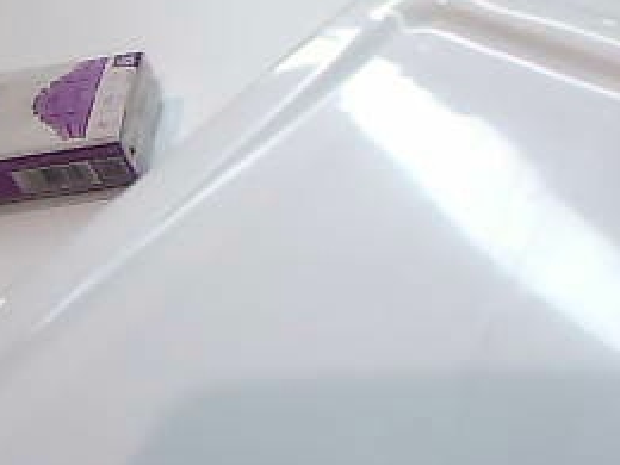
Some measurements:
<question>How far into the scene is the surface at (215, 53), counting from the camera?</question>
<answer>roughly 462 mm</answer>
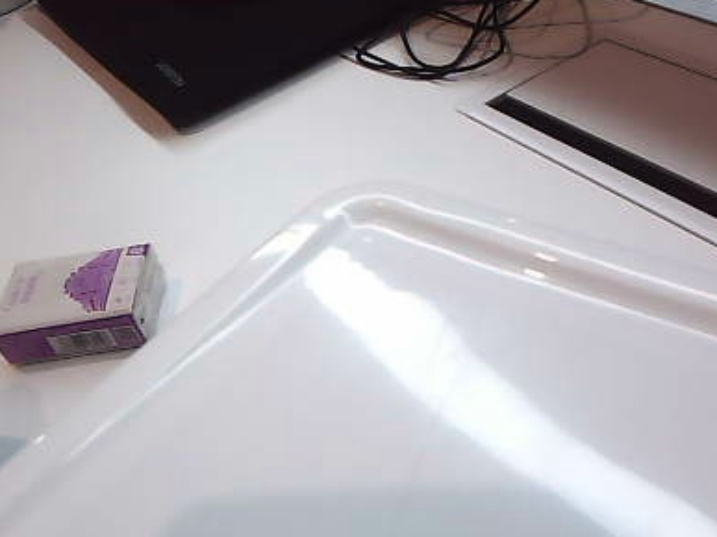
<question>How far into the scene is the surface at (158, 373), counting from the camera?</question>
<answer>roughly 385 mm</answer>
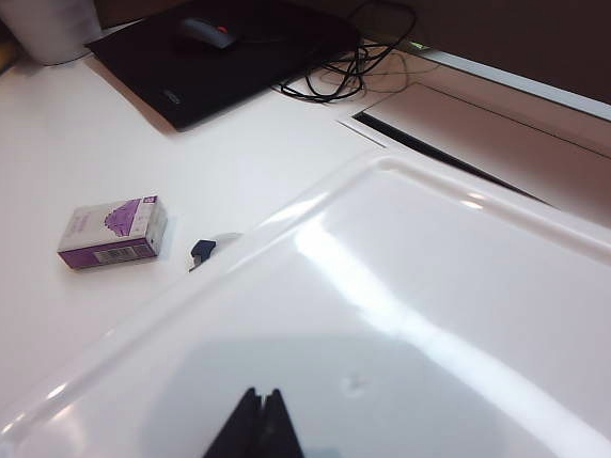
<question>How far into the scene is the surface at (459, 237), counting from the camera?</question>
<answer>roughly 363 mm</answer>
